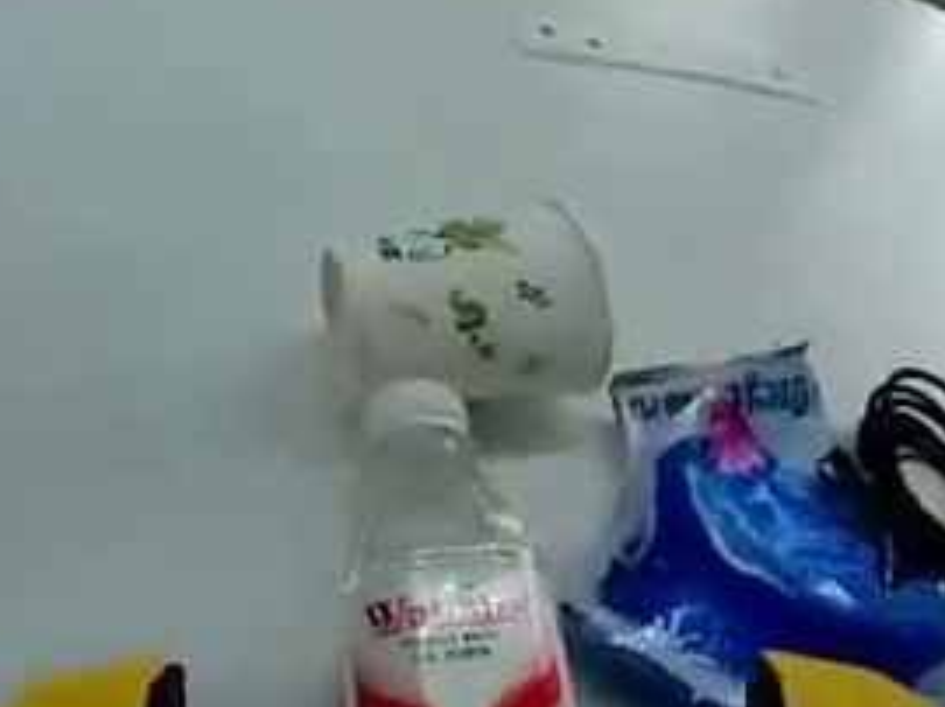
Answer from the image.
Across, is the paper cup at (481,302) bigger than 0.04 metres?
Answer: Yep
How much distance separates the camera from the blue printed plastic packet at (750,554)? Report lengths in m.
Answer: Close to 0.205 metres.
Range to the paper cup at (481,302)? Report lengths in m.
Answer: The depth is 0.223 metres.
